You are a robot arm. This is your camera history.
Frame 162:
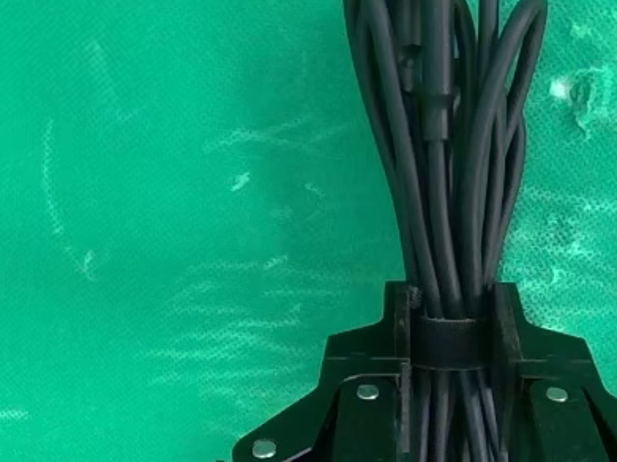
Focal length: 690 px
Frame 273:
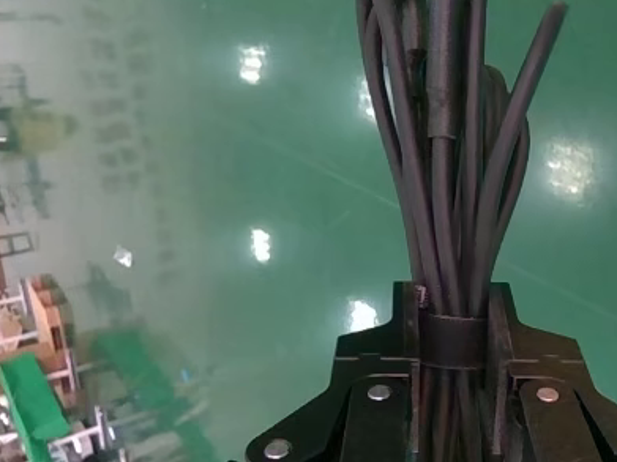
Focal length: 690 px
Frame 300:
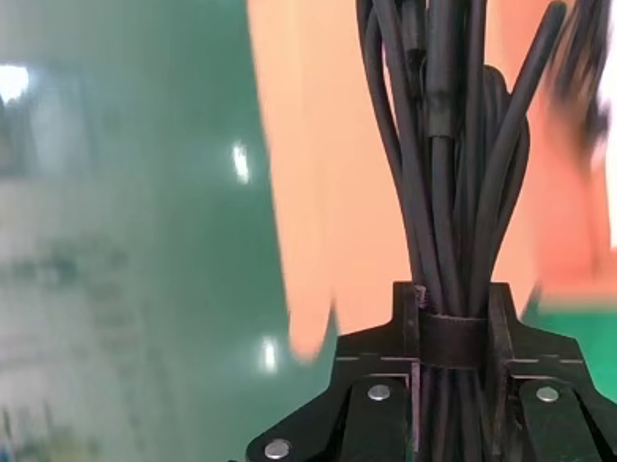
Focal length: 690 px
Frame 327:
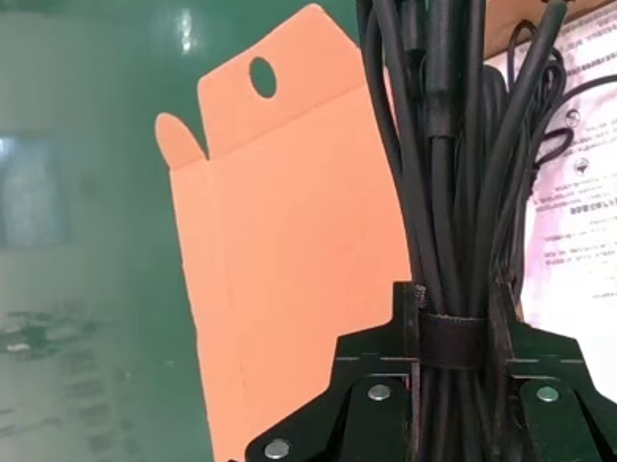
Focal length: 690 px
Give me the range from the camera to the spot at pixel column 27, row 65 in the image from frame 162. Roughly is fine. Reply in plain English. The spot at pixel column 27, row 65 in the image from frame 162 appears at a camera distance of 8 inches.
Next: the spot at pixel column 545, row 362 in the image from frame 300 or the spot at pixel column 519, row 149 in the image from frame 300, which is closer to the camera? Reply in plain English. The nearer to the camera, of the spot at pixel column 545, row 362 in the image from frame 300 and the spot at pixel column 519, row 149 in the image from frame 300, is the spot at pixel column 545, row 362 in the image from frame 300.
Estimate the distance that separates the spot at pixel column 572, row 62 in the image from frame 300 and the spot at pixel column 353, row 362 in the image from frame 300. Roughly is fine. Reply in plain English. distance from the spot at pixel column 572, row 62 in the image from frame 300 to the spot at pixel column 353, row 362 in the image from frame 300 is roughly 11 inches
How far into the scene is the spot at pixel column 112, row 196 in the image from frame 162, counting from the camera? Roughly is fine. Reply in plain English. The distance from the camera to the spot at pixel column 112, row 196 in the image from frame 162 comes out to 8 inches.
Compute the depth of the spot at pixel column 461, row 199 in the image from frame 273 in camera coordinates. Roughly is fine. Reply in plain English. The estimated depth of the spot at pixel column 461, row 199 in the image from frame 273 from the camera is 6 inches.
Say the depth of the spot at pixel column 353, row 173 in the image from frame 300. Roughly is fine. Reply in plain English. The estimated depth of the spot at pixel column 353, row 173 in the image from frame 300 from the camera is 18 inches.
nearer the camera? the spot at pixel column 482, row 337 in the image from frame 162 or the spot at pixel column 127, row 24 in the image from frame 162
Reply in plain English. Depth-wise, of the spot at pixel column 482, row 337 in the image from frame 162 and the spot at pixel column 127, row 24 in the image from frame 162, the nearer is the spot at pixel column 482, row 337 in the image from frame 162.
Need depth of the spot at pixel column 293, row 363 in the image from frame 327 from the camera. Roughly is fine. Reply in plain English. The distance between the lens and the spot at pixel column 293, row 363 in the image from frame 327 is 17 inches.
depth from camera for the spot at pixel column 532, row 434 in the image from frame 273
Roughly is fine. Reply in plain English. The distance from the camera to the spot at pixel column 532, row 434 in the image from frame 273 is 4 inches.
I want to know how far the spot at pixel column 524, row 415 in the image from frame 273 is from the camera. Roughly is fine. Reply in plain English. The distance from the camera to the spot at pixel column 524, row 415 in the image from frame 273 is 4 inches.
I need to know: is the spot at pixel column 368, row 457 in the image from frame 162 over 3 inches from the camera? Yes
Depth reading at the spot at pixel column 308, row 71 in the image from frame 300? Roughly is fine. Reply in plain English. The distance from the camera to the spot at pixel column 308, row 71 in the image from frame 300 comes out to 20 inches.
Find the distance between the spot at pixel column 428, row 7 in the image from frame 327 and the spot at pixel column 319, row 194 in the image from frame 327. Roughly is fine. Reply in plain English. A straight line from the spot at pixel column 428, row 7 in the image from frame 327 to the spot at pixel column 319, row 194 in the image from frame 327 would be 10 inches long.
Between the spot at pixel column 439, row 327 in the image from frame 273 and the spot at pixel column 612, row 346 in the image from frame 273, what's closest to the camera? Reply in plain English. In the depth comparison of the spot at pixel column 439, row 327 in the image from frame 273 and the spot at pixel column 612, row 346 in the image from frame 273, the closer one is the spot at pixel column 439, row 327 in the image from frame 273.
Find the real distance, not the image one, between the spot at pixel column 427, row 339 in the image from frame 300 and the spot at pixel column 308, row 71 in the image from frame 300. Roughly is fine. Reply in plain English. The spot at pixel column 427, row 339 in the image from frame 300 and the spot at pixel column 308, row 71 in the image from frame 300 sit about 15 inches from each other.
